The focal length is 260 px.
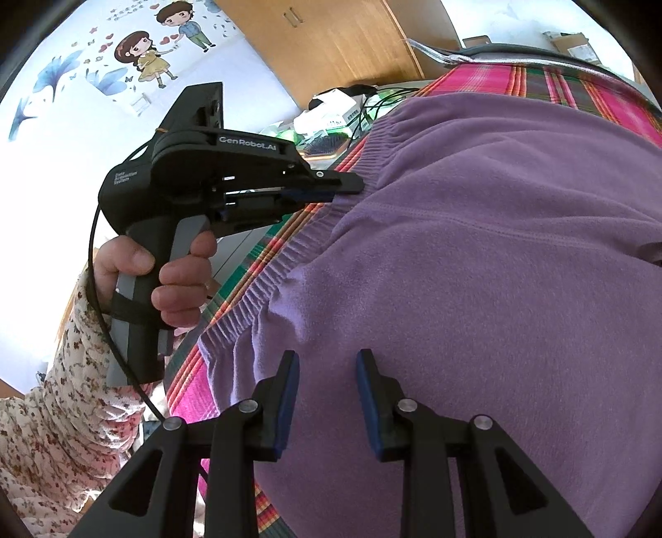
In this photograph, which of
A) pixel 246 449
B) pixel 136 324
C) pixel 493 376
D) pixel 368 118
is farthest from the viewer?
pixel 368 118

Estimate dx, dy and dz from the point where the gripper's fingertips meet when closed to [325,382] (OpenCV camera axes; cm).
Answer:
(-0.3, 1.1, -0.2)

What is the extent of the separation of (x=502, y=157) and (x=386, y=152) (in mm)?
106

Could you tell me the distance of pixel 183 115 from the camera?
0.110 meters

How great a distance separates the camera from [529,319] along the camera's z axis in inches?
3.41

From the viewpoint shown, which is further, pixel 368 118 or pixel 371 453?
pixel 368 118

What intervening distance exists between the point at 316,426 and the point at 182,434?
0.236 feet

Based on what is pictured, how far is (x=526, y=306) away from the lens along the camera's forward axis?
89mm

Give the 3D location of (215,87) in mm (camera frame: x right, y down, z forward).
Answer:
(-79, -142, 122)

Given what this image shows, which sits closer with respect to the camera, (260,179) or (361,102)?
(260,179)

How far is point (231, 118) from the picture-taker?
1017 millimetres

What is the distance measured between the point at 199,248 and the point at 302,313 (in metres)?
0.073

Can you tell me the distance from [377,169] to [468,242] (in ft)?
0.369

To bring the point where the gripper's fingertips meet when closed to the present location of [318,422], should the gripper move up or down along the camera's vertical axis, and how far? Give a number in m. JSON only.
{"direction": "down", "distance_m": 0.030}

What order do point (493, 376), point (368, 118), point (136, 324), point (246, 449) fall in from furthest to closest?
point (368, 118) → point (136, 324) → point (493, 376) → point (246, 449)

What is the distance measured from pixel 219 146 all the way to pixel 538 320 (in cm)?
17.0

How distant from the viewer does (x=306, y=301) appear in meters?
0.156

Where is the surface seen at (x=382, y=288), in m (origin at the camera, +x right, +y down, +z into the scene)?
(0.030, -0.001, 0.136)

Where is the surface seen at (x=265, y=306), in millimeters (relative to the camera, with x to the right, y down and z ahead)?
(-45, 11, 177)

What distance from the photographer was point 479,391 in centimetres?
8.8

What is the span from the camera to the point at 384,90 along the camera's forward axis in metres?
0.625

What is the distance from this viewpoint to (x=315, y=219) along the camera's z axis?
0.635 ft

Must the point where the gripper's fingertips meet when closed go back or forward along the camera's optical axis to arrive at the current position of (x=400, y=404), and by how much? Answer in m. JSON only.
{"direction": "back", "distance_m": 0.052}

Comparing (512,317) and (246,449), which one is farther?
(512,317)

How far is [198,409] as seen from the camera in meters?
0.177

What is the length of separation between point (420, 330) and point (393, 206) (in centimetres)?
8.6

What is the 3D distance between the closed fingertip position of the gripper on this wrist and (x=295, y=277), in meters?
0.067
